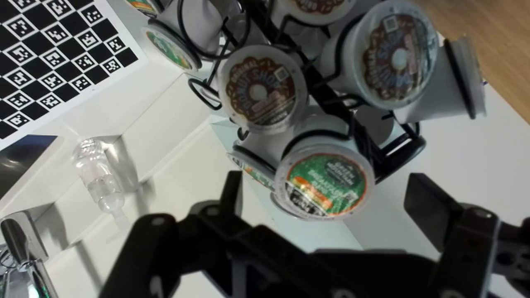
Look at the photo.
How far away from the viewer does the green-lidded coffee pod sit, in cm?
approximately 15.2 cm
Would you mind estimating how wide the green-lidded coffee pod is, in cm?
approximately 4.5 cm
